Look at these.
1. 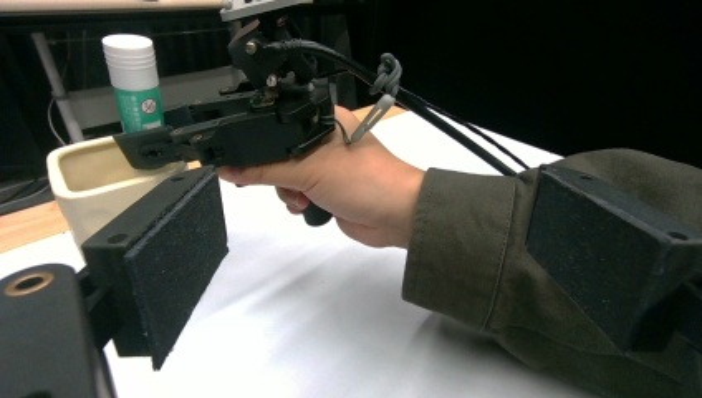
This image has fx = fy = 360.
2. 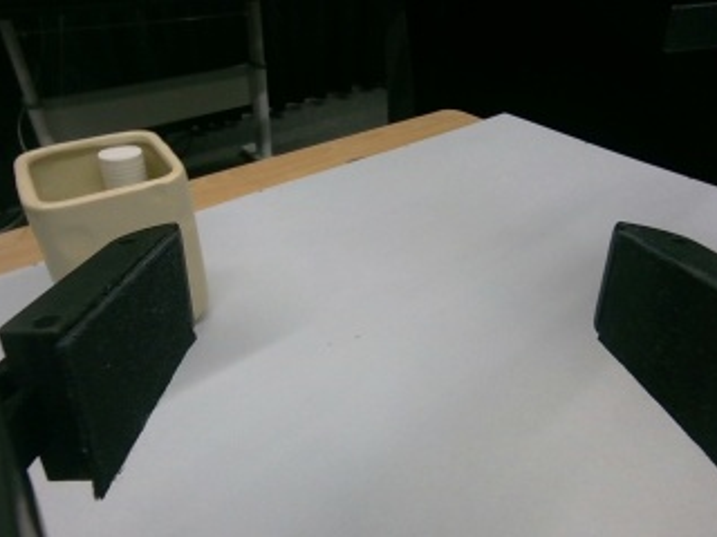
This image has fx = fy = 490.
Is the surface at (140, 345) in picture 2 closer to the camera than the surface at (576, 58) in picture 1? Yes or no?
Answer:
Yes.
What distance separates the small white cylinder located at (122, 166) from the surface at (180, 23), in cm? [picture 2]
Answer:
202.7
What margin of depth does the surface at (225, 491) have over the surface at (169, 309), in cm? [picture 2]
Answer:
15.1
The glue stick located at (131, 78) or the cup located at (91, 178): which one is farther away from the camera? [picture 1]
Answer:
cup
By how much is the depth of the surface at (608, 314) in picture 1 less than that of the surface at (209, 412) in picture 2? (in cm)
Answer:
20.1
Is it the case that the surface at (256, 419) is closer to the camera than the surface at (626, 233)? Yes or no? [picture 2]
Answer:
No.
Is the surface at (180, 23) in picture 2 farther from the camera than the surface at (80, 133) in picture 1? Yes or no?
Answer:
Yes.
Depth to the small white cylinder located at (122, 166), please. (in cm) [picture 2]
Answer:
29.5
